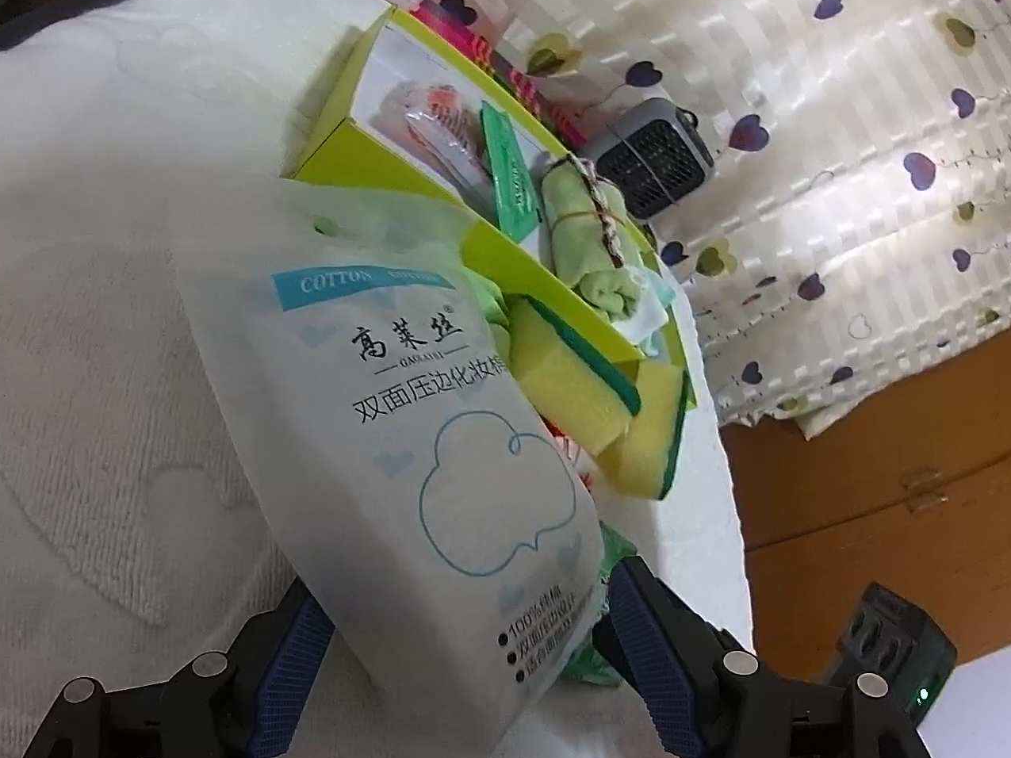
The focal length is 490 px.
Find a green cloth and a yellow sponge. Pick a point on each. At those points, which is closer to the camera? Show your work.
Green cloth: at (581, 262), depth: about 24.2 cm
Yellow sponge: at (559, 369), depth: about 16.1 cm
Compare the depths: 16.1 < 24.2
Closer to the camera: yellow sponge
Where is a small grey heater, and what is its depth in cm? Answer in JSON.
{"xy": [652, 151], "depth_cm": 41.6}
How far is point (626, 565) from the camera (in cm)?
10.6
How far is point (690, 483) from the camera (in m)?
0.357
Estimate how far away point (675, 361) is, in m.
0.326
